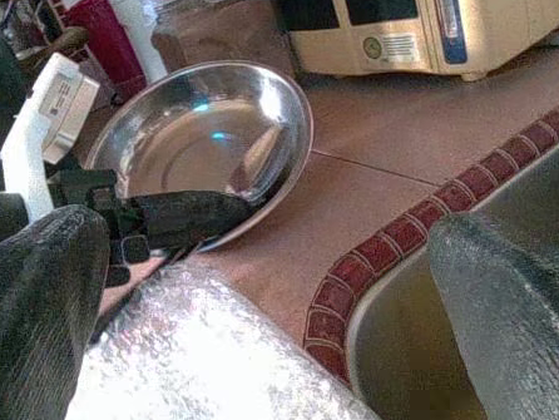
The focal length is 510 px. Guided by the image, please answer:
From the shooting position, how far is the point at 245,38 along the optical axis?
48.3 centimetres

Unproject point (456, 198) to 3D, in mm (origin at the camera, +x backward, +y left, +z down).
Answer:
(-294, -101, -7)

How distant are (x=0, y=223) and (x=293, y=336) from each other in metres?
0.143

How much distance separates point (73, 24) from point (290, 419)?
709mm

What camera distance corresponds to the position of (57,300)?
0.237 feet

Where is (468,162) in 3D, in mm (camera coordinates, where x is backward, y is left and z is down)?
(-316, -115, -29)

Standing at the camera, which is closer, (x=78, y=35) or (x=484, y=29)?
(x=484, y=29)

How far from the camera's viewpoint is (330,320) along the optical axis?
24.2 centimetres

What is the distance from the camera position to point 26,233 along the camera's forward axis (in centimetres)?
8.1

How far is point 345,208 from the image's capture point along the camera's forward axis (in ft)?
1.024

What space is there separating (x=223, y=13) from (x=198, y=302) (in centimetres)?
34.4

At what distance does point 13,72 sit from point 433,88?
38.3 centimetres

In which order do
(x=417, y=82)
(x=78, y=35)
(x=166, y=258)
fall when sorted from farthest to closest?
1. (x=78, y=35)
2. (x=417, y=82)
3. (x=166, y=258)

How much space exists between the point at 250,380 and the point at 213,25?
385mm

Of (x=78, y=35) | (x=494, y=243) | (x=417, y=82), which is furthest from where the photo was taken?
(x=78, y=35)

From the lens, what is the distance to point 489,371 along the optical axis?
0.083 metres

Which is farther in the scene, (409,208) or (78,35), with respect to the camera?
(78,35)

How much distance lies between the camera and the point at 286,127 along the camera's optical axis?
0.337 meters

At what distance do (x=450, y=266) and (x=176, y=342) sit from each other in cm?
14.0

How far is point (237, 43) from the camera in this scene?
481mm

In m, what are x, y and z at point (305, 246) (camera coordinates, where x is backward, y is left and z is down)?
(-0.292, -0.014, 0.021)

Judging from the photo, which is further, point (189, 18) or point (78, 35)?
point (78, 35)

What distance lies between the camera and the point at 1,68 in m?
0.449
